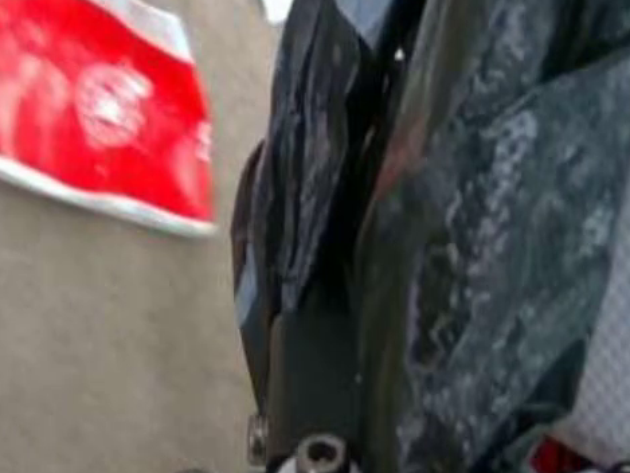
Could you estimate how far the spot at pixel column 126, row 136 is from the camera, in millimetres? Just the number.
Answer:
413
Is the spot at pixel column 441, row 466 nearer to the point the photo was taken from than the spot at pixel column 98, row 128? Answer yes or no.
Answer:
yes
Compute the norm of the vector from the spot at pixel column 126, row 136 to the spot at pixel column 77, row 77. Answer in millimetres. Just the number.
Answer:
39
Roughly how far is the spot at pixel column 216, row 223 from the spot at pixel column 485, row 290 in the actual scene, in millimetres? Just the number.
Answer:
393
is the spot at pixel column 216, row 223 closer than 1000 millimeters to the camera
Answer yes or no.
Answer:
yes
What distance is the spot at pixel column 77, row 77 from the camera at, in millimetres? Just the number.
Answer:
395
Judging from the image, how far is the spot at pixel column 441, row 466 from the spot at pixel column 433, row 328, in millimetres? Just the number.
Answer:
14
